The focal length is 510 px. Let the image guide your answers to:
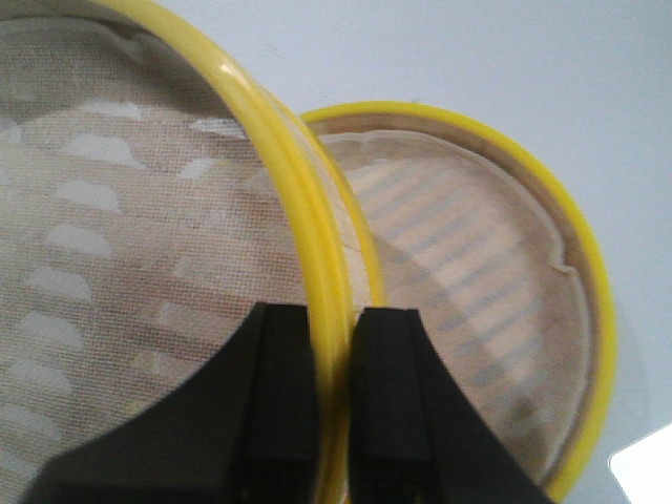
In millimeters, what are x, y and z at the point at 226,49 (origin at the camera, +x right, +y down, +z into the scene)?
(-77, -124, 360)

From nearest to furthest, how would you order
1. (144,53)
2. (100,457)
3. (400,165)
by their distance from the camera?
(100,457), (144,53), (400,165)

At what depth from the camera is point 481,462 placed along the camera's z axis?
72mm

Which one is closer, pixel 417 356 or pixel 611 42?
pixel 417 356

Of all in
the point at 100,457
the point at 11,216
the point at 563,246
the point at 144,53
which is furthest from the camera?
the point at 563,246

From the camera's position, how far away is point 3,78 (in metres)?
0.168

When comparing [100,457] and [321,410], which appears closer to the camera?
[100,457]

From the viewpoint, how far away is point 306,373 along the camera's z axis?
90mm

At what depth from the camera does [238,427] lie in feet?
0.238

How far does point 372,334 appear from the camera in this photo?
0.103 meters

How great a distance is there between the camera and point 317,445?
81 mm

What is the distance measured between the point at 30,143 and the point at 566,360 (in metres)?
0.238

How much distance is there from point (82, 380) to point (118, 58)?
0.323 ft

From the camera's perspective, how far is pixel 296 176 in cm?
10.8

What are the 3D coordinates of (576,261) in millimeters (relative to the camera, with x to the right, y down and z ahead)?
(115, 16, 248)

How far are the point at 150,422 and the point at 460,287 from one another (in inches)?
8.33

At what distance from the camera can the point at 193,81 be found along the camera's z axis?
15.1cm

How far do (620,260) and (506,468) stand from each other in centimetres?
24.4

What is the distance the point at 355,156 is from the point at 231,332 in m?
0.150

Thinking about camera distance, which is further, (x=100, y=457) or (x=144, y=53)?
(x=144, y=53)

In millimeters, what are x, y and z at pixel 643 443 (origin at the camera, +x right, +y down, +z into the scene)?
(148, 104, 251)

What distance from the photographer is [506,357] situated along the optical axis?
0.252 m

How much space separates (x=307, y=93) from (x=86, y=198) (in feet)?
0.649
